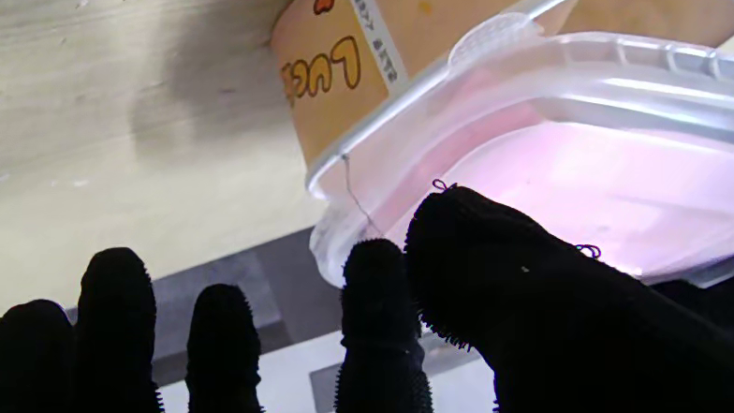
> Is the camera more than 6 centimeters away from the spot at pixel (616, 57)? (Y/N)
Y
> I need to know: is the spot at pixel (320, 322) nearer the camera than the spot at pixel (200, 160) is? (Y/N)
N
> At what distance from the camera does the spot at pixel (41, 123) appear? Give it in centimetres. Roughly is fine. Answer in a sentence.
The estimated depth of the spot at pixel (41, 123) from the camera is 16 centimeters.
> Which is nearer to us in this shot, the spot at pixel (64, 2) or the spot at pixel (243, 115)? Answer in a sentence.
Of the spot at pixel (64, 2) and the spot at pixel (243, 115), the shallower in depth is the spot at pixel (64, 2).
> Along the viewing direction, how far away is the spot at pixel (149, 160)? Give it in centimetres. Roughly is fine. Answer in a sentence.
The camera depth at the spot at pixel (149, 160) is 22 centimeters.
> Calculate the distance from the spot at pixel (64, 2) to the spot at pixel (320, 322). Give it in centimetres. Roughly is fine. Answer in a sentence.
The real-world distance between the spot at pixel (64, 2) and the spot at pixel (320, 322) is approximately 38 centimeters.
